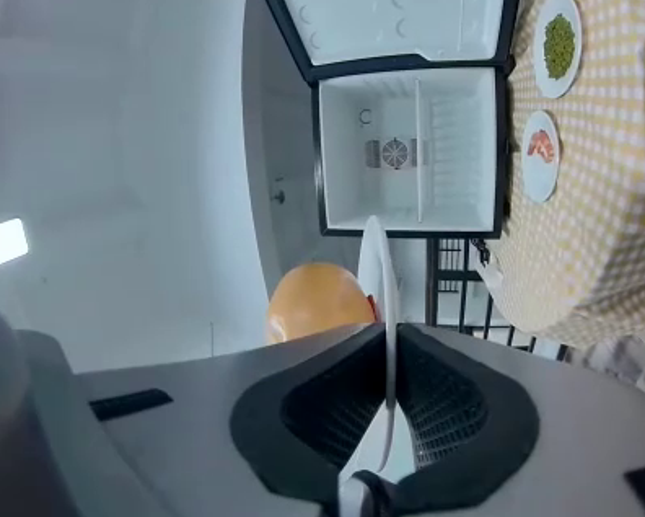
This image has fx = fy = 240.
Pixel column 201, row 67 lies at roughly 1545mm from the camera.
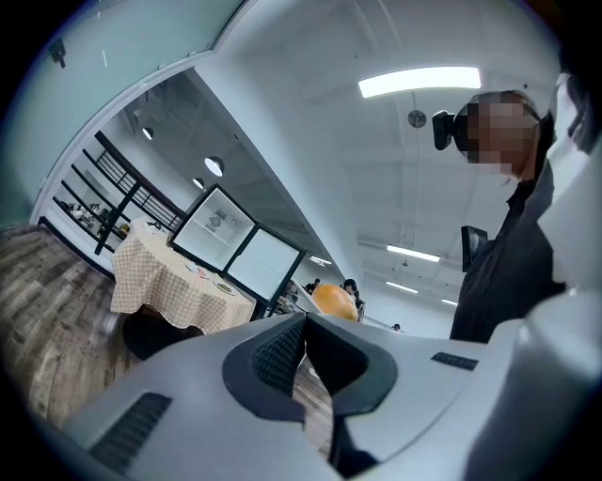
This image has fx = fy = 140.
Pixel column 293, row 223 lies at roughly 5028mm from the camera.
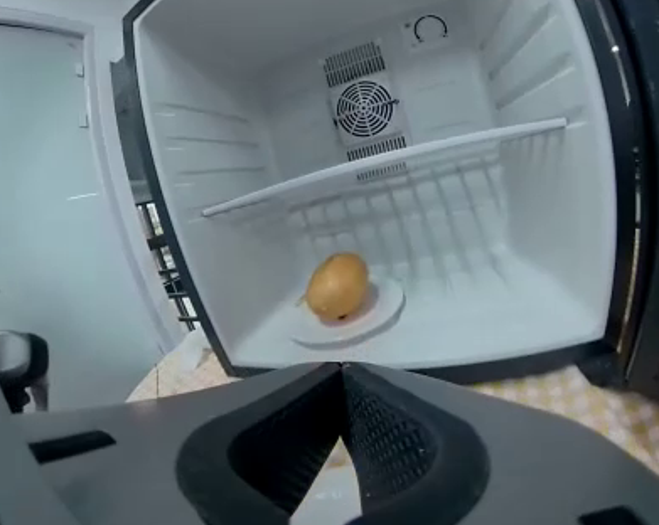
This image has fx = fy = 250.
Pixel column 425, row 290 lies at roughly 323mm from the camera.
